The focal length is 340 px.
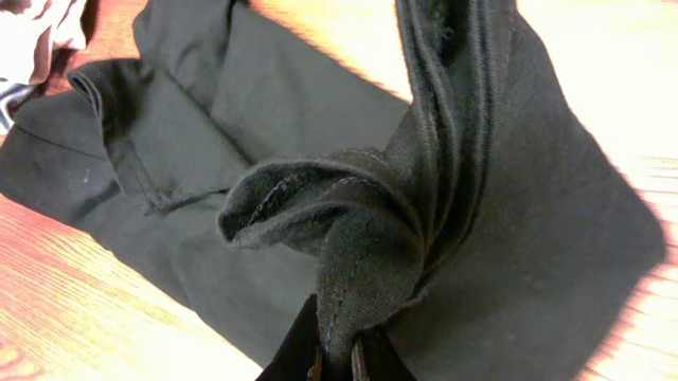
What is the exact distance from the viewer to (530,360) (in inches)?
7.42

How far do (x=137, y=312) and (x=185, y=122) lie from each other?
16.0cm

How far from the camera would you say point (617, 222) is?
183mm

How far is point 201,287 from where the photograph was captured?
236 millimetres

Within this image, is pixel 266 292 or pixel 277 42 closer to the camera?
pixel 266 292

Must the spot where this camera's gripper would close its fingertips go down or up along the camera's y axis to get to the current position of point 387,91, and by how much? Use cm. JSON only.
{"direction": "up", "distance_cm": 10.2}

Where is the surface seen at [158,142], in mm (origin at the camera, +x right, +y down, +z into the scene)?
(-128, -34, 247)

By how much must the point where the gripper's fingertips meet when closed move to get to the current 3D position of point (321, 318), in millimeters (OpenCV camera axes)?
(-3, -6, -18)

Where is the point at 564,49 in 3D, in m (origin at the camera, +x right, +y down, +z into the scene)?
(0.138, -0.084, 0.205)

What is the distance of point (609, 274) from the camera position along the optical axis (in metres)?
0.18

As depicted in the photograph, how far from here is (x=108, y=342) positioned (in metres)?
0.28

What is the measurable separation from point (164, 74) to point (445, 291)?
0.25m

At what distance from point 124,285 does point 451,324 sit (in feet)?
0.85

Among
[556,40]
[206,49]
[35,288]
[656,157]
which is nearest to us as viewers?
[656,157]

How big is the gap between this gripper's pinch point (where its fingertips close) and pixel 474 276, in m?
0.12

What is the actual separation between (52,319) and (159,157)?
19.8cm

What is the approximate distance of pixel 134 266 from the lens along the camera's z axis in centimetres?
25.6

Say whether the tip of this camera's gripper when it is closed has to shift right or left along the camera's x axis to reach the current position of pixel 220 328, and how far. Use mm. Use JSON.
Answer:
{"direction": "left", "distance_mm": 78}

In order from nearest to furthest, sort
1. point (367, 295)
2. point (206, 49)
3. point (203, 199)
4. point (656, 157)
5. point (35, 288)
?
point (367, 295) < point (656, 157) < point (203, 199) < point (206, 49) < point (35, 288)

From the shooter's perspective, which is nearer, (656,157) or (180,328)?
(656,157)

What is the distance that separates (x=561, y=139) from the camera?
0.19m

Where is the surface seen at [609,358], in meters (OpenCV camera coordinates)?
(0.143, 0.088, 0.177)

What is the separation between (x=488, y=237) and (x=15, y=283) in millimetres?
419

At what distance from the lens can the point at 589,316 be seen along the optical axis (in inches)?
7.19

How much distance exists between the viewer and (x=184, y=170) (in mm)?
246

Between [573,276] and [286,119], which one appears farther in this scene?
[286,119]

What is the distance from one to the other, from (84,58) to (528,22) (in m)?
0.40
